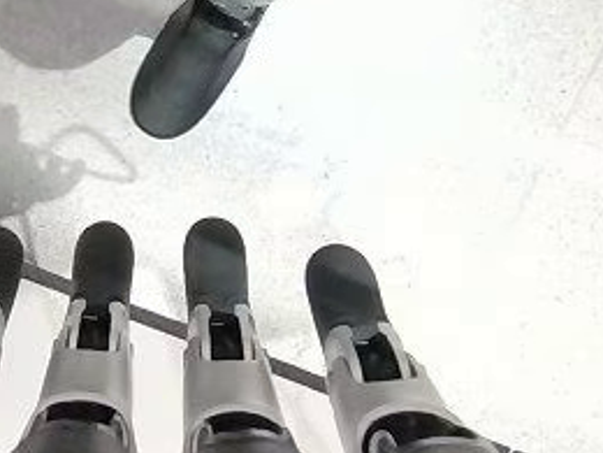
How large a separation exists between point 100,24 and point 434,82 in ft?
0.903

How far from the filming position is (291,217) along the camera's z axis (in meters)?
0.618

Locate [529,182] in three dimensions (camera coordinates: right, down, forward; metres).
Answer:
(0.180, -0.036, 0.654)

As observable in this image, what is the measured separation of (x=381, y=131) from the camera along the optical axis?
62.0cm

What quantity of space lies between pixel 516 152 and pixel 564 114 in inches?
1.79

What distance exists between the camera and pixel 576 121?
651 millimetres

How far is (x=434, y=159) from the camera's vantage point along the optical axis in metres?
0.634

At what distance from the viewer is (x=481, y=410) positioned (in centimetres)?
68.6

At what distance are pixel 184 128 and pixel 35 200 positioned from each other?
0.463ft

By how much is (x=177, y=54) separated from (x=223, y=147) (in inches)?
3.61

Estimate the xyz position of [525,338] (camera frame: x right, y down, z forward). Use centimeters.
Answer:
(18.7, 9.8, 68.1)

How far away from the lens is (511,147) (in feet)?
2.115

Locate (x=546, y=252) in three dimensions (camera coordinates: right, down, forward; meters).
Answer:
(0.198, 0.023, 0.669)

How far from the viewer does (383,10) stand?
0.600m

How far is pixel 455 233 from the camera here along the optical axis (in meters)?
0.650

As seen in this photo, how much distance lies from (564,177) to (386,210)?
0.474ft

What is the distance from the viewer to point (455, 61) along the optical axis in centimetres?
62.1

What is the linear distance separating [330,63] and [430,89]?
0.275ft
